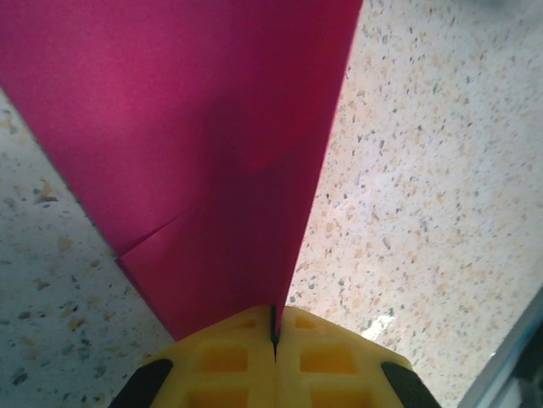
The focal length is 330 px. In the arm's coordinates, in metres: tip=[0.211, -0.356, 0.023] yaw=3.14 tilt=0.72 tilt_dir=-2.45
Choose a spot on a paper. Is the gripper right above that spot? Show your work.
Paper: pixel (212, 127)
Going straight down, the gripper lands at: (254, 312)
Gap right in the picture ~ -0.014 m
Gap up in the picture ~ 0.056 m
Picture right, in the arm's axes = (cos(yaw), sin(yaw)) = (cos(3.14), sin(3.14)) = (-1.000, 0.002)
Picture up, in the arm's axes = (-sin(yaw), cos(yaw)) = (-0.002, -1.000)
Move = gap right * picture right + gap up * picture up = -0.014 * (-1.000, 0.002) + 0.056 * (-0.002, -1.000) = (0.014, -0.056) m
Goal = tip + move = (0.211, -0.356) + (0.014, -0.056) = (0.225, -0.412) m
Length of the move = sqrt(0.014**2 + (-0.056)**2) = 0.058 m
Lined up (within 0.02 m)? 0.058 >= 0.02, so no
